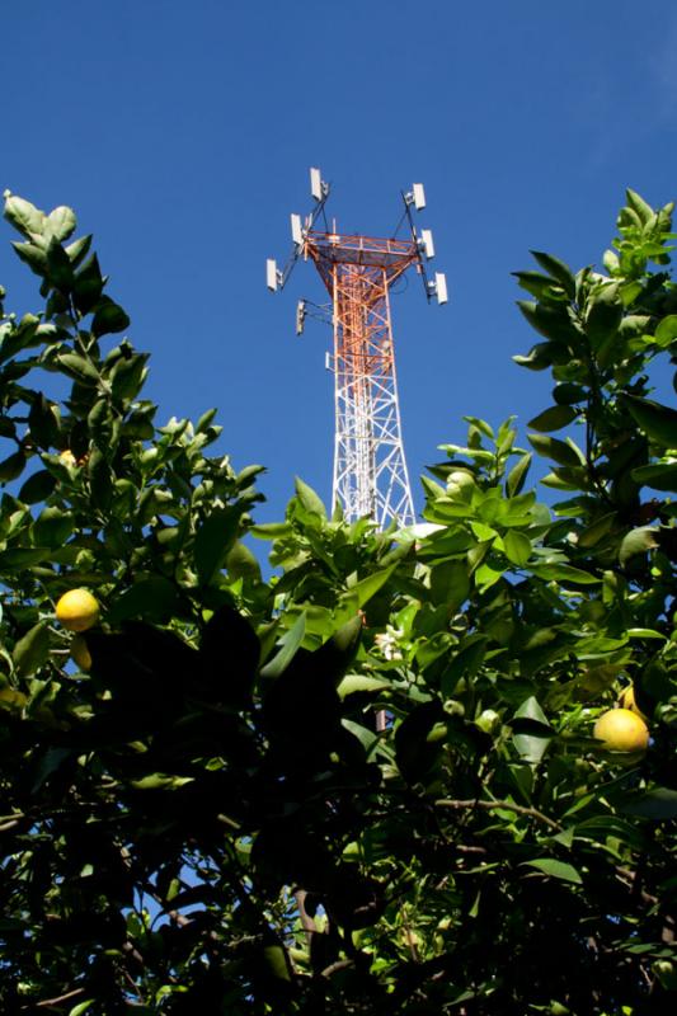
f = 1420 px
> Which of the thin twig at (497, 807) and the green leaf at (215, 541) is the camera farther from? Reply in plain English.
It would be the thin twig.
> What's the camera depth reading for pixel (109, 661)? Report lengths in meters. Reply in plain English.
Looks like 1.43 metres.
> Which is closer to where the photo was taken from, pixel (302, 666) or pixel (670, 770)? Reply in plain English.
Pixel (302, 666) is closer.
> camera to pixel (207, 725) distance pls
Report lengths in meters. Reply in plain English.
About 1.43 metres.
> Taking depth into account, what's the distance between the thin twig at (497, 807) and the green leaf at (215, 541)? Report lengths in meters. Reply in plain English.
Best guess: 0.59 metres.
